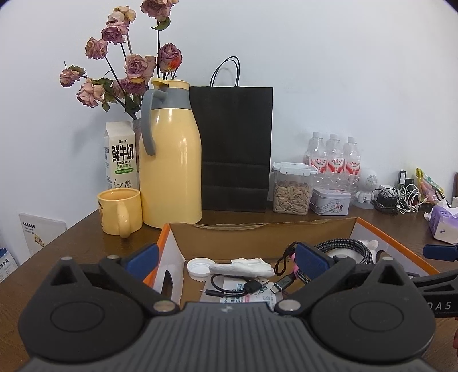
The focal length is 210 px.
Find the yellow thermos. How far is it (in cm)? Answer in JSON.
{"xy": [170, 160], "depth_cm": 40.4}
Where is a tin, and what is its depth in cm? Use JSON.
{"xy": [331, 200], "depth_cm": 53.4}
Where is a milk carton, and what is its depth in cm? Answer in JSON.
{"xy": [120, 154], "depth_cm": 48.1}
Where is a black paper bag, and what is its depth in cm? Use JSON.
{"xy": [235, 149], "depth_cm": 53.6}
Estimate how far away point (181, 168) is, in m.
0.42
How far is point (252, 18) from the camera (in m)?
0.53
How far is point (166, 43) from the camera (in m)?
0.56
